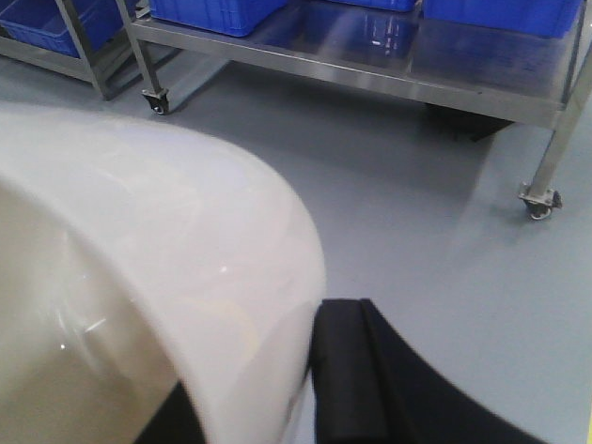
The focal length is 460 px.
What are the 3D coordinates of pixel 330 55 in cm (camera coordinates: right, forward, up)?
(10.0, 133.7, 48.1)

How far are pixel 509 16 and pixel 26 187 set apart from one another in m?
1.492

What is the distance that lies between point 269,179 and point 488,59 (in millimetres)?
1295

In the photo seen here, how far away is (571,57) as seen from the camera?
48.86 inches

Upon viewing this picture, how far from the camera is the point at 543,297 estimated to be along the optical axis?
46.96 inches

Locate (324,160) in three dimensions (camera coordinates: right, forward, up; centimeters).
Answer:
(9.8, 157.8, 20.8)

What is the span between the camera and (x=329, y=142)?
163.7 centimetres

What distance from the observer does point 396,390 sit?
3.48 inches

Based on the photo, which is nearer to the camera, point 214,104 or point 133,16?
point 133,16

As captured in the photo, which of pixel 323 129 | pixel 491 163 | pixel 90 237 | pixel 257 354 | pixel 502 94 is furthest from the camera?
pixel 323 129

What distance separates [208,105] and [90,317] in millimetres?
1718

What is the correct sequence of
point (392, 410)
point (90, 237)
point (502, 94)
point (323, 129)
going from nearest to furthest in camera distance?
1. point (392, 410)
2. point (90, 237)
3. point (502, 94)
4. point (323, 129)

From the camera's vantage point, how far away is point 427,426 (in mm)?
77

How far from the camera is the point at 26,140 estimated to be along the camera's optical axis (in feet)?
0.414

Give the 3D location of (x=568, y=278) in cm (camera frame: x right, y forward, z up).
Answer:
(70.3, 122.1, -14.5)

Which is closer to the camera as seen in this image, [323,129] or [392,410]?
[392,410]

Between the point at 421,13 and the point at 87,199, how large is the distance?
61.02 inches

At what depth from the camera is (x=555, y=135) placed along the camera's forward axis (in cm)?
112.4

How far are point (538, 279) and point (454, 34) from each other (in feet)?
2.400

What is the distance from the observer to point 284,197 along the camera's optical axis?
170mm

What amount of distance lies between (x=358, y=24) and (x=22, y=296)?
142.9 cm

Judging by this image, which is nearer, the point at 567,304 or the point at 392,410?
the point at 392,410

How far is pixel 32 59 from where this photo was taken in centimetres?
194.2
